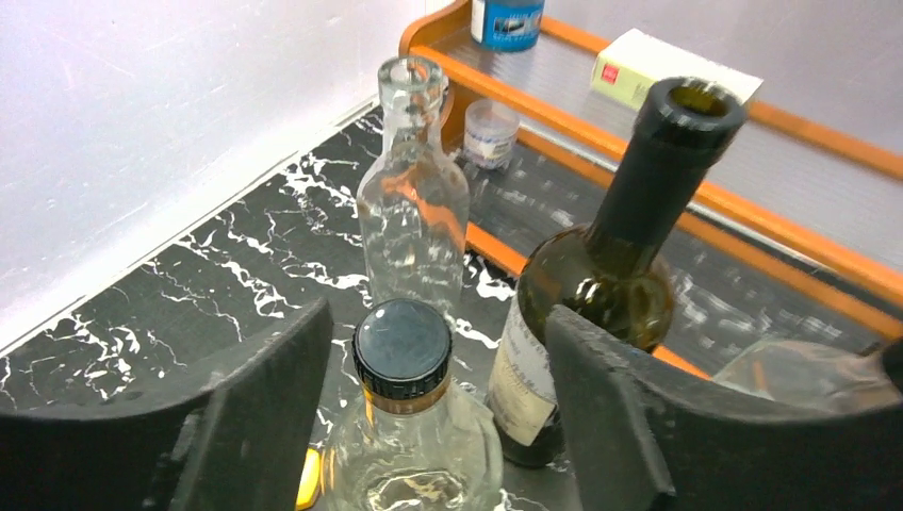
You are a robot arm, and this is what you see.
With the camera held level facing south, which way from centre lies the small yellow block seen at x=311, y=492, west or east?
east
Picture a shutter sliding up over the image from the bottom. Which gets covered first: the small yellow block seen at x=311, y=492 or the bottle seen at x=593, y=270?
the small yellow block
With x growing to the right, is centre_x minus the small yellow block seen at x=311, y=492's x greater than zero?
yes
